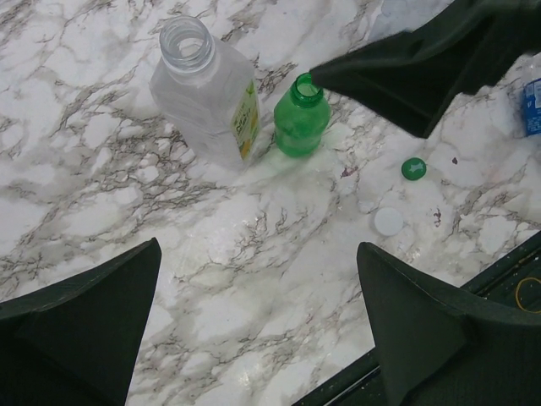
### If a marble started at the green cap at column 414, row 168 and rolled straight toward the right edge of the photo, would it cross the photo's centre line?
No.

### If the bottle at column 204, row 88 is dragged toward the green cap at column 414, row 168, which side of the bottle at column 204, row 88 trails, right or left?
Left.

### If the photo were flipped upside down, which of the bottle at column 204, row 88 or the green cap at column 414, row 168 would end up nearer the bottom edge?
The bottle.

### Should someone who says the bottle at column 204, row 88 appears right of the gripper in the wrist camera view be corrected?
Yes.

